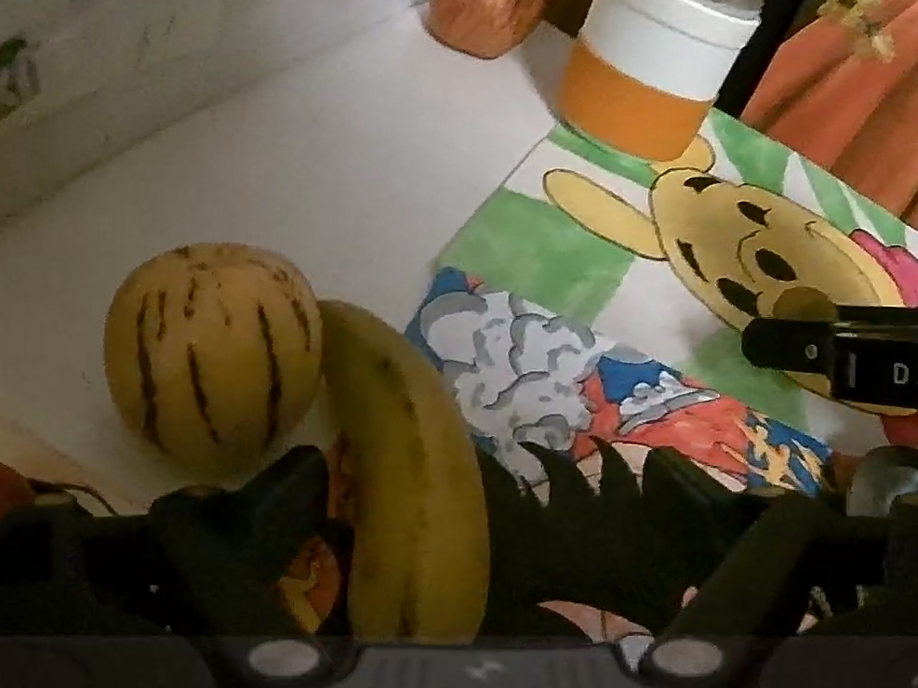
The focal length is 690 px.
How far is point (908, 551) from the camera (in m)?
0.075
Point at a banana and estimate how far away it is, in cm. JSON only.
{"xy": [419, 567], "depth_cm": 12.7}
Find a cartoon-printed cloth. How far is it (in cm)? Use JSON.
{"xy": [662, 257], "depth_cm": 29.2}
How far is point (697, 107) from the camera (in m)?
0.330
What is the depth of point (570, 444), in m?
0.199
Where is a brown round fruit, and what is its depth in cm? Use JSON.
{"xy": [212, 345], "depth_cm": 12.7}
